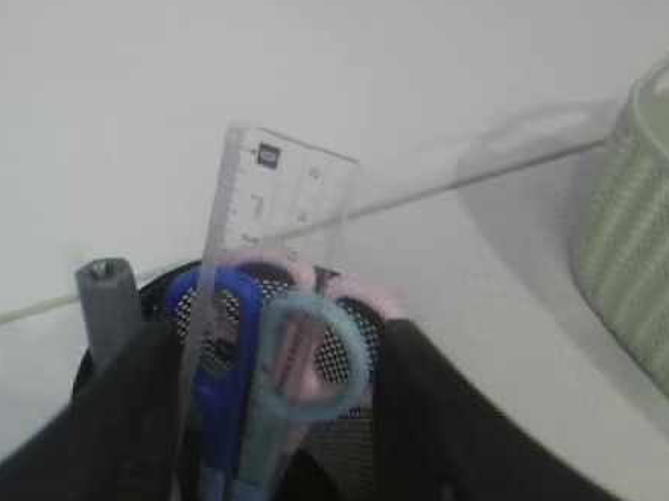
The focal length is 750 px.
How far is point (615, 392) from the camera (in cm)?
29.3
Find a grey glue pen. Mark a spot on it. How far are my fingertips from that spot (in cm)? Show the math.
Where the fingertips would meet: at (277, 371), depth ≈ 12.0 cm
Grey glue pen: at (107, 301), depth ≈ 15.0 cm
Ahead = object depth - fingertip depth = 15.0 - 12.0 = 3.0 cm
Right of the fingertips ≈ -3.4 cm
Down from the fingertips ≈ -0.6 cm
Straight-line distance = √(ahead² + right² + down²) = √(3.0² + (-3.4)² + (-0.6)²) = 4.6 cm
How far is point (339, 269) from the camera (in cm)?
31.8
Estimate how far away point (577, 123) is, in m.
0.407
